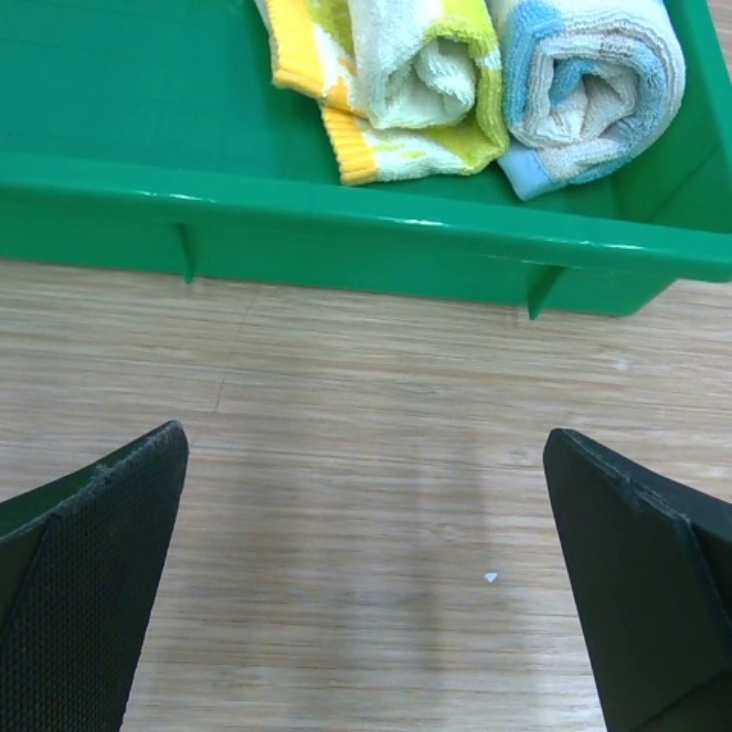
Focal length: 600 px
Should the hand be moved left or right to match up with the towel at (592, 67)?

I'm going with right.

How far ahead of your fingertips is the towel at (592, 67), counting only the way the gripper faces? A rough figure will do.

Approximately 13 centimeters.

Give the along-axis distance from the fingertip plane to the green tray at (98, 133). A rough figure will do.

14 centimeters in the pointing direction.

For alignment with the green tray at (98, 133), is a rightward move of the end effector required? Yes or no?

no

